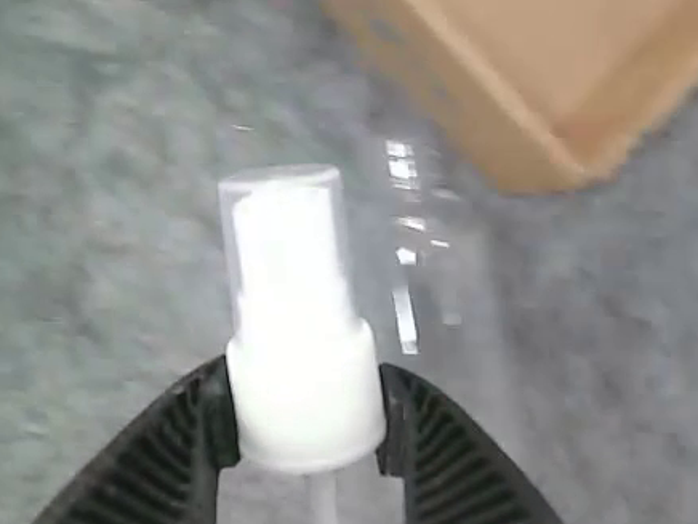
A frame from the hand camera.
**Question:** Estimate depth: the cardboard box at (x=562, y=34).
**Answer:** About 24.2 cm from the camera.

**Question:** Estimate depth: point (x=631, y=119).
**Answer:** About 19.0 cm from the camera.

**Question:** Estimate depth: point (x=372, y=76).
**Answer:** About 23.2 cm from the camera.

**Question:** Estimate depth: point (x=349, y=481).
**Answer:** About 23.4 cm from the camera.

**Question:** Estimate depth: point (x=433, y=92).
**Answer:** About 21.2 cm from the camera.

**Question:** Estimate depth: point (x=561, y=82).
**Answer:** About 24.2 cm from the camera.

